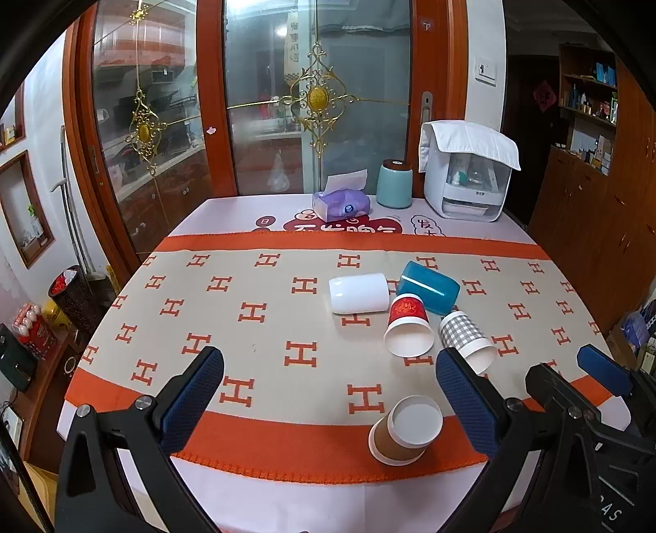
[INFO] teal canister pixel: (x=394, y=185)
[INFO] distance between the grey checked paper cup seen at (x=468, y=340) and point (x=254, y=420): 296 millimeters
[INFO] the purple tissue pack depth value: 644 millimeters
[INFO] the brown paper cup depth: 196 millimeters
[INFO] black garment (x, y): Black garment not visible
